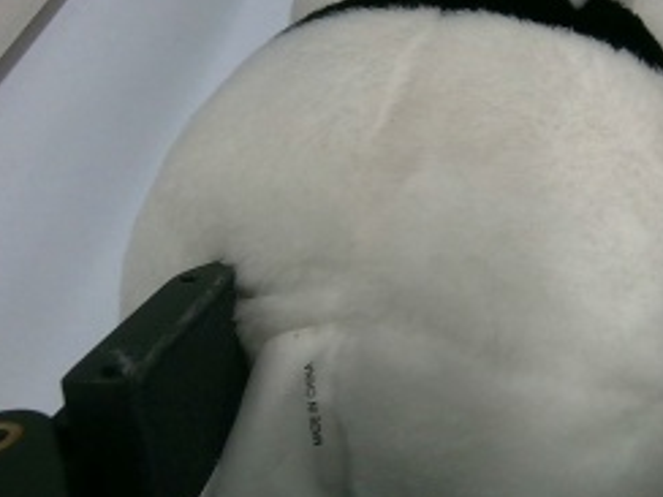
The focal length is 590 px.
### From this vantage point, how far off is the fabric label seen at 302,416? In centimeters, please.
8.8

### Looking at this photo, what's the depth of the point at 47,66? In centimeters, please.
29.0

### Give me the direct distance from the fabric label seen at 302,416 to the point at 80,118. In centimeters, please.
22.7

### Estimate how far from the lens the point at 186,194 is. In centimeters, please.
10.2

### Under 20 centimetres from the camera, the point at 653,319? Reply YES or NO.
YES

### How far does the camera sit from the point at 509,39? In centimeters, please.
9.1

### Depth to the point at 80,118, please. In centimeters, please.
27.4

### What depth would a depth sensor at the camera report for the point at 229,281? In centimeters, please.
9.2

